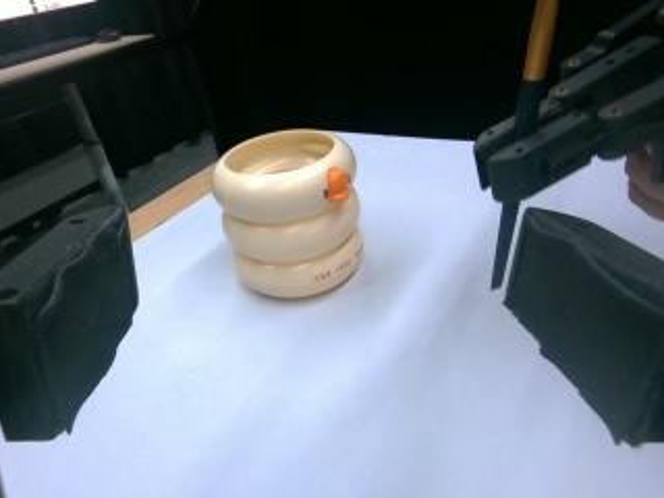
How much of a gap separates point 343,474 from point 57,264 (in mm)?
195

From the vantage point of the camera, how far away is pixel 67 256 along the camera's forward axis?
73mm

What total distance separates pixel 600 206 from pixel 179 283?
35.6cm

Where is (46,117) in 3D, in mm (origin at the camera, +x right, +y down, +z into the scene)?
(-1108, -512, 1645)

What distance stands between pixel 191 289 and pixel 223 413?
0.131m

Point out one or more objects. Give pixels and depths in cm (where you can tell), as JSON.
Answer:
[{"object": "pen", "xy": [528, 63]}, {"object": "holder", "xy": [293, 214], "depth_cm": 29.1}]

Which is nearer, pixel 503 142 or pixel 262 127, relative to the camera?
pixel 503 142

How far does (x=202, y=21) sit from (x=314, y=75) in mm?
437

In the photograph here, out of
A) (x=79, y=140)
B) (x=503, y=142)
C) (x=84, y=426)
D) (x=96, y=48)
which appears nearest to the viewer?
(x=503, y=142)

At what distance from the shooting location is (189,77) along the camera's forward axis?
2373 mm

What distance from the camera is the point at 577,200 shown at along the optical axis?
404 millimetres

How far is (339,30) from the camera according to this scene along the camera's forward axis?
1.016 metres

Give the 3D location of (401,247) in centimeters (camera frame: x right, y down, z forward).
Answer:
(5.6, -0.1, 37.5)

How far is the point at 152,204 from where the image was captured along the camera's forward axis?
1.821 feet

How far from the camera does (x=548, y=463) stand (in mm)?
221

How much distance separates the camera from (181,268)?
15.26 inches

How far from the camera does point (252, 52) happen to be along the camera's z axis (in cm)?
121.8

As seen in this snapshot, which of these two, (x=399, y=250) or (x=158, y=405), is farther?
(x=399, y=250)
